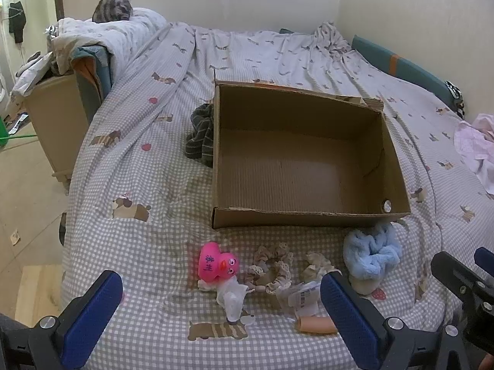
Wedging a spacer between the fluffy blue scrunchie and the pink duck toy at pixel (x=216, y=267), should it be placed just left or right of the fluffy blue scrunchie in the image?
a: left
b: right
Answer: a
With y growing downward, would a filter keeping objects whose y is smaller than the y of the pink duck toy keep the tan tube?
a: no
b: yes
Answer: a
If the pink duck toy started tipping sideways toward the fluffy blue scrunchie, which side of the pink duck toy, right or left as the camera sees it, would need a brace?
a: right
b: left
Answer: a
